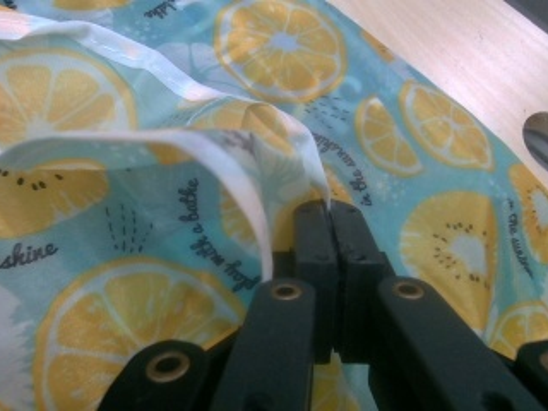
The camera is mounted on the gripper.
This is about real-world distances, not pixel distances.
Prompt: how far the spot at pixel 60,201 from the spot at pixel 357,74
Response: 12.1 cm.

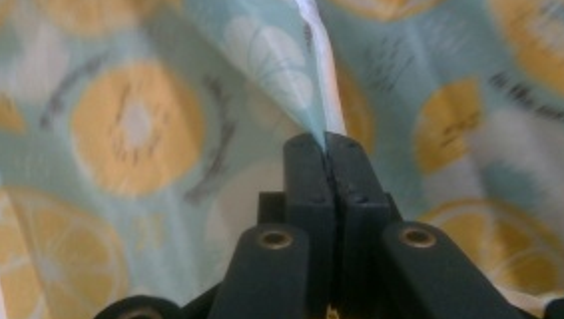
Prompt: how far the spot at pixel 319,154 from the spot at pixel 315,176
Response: 1.0 cm.

